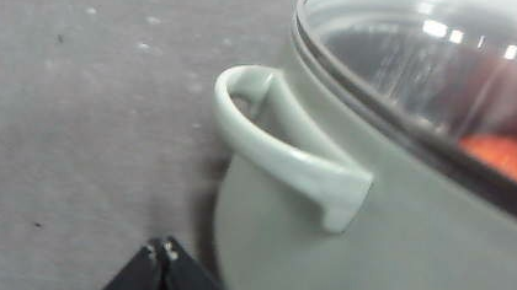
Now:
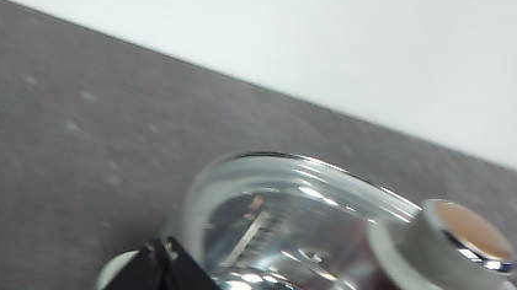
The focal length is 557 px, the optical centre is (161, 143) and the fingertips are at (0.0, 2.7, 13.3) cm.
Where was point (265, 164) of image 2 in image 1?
out of view
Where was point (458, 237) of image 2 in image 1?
out of view
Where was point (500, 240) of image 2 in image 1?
out of view
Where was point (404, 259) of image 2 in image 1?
out of view
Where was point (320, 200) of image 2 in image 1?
[443, 40]
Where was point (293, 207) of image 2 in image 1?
[413, 50]
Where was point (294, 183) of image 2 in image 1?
[411, 20]
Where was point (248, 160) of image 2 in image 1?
out of view
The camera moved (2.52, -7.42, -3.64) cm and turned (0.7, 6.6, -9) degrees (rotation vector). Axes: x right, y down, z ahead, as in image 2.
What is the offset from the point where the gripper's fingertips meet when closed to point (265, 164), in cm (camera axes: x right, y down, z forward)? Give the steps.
Same point in image 1: out of view, so can't triangulate
Depth ~ 35.1 cm
Right of the camera = (x - centre x) * depth / focal length = (265 - 161) * 35.1 / 557 = 6.6 cm
Down from the camera = (y - centre y) * depth / focal length = (164 - 143) * 35.1 / 557 = 1.3 cm
Offset = (right, down, depth) - fingertips = (6.6, 1.3, 35.1) - (0.0, 2.7, 13.3) = (6.6, -1.4, 21.8) cm
Would closing now pinch that exact spot? no
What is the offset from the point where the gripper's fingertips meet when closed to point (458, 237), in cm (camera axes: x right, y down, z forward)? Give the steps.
Same point in image 1: out of view, so can't triangulate
Depth ~ 24.3 cm
Right of the camera ~ 12.8 cm
Down from the camera ~ 4.1 cm
Offset = (right, down, depth) - fingertips = (12.8, 4.1, 24.3) - (0.0, 2.7, 13.3) = (12.8, 1.4, 11.0) cm
Would closing now pinch that exact spot? no
